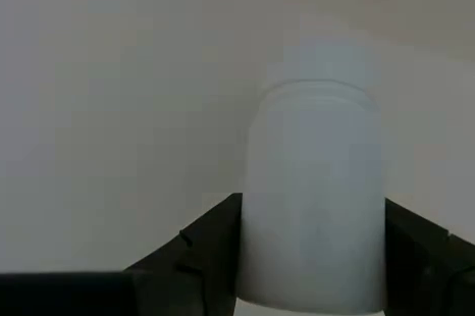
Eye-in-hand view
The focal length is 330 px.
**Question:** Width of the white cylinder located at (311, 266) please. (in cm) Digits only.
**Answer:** 3.7

